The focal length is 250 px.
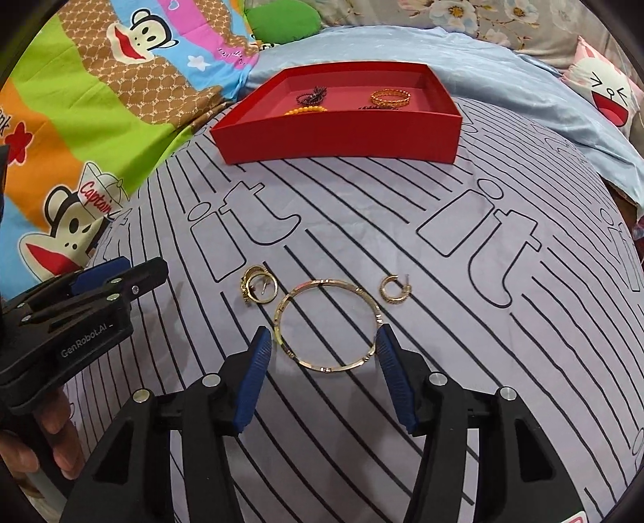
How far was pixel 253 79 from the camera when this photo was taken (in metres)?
0.422

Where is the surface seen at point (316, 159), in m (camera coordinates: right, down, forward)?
(-0.007, -0.106, 0.221)

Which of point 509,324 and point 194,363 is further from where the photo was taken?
point 194,363

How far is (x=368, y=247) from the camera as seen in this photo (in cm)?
16.0

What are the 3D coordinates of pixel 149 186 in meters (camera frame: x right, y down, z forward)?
(-0.243, -0.118, 0.272)

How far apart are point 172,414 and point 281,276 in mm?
111

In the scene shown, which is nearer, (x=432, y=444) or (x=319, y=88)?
(x=432, y=444)

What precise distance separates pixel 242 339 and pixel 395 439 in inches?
4.07

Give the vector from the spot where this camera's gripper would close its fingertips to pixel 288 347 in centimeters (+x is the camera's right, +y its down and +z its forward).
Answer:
(-2.1, 0.7, 0.6)

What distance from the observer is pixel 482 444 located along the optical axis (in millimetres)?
54

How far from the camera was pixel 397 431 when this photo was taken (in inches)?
3.99

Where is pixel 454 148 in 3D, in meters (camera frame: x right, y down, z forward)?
(0.114, -0.106, 0.176)

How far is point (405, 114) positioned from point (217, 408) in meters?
0.218

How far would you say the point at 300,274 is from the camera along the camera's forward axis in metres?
0.158

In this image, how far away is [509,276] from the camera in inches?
5.10

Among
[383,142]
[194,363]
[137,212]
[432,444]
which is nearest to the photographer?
[432,444]

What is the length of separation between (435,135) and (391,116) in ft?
0.134

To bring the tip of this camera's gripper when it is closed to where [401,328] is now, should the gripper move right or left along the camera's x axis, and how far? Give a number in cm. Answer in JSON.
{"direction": "right", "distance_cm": 4.2}

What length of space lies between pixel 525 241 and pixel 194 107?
526 millimetres

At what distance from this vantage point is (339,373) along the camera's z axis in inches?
4.86

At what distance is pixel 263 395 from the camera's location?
0.123 meters

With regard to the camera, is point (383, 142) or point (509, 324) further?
point (383, 142)

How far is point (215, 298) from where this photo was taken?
160mm

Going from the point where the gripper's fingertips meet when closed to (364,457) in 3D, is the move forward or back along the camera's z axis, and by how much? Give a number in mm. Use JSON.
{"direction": "back", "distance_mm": 32}

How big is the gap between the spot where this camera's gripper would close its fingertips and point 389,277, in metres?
0.053

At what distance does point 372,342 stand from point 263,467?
9.3cm

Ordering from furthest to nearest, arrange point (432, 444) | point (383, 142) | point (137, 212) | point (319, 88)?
point (319, 88) > point (137, 212) > point (383, 142) > point (432, 444)
